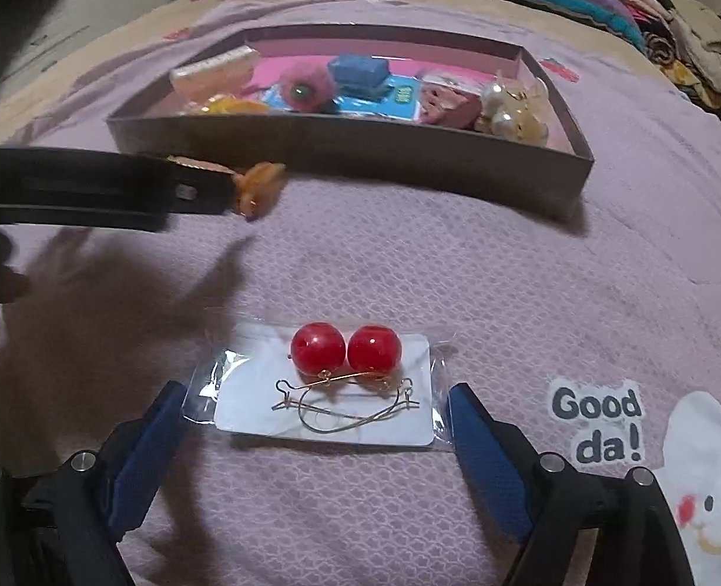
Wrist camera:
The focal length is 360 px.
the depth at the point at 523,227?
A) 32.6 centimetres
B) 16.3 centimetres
B
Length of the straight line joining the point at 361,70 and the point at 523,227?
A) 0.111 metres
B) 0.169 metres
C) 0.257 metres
B
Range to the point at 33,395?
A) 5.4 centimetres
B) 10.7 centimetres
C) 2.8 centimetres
B
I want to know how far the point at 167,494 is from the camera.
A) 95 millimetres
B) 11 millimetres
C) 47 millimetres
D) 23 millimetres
A
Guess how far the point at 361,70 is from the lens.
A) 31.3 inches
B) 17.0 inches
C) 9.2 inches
C
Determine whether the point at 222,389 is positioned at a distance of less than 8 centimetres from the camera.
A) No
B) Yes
A
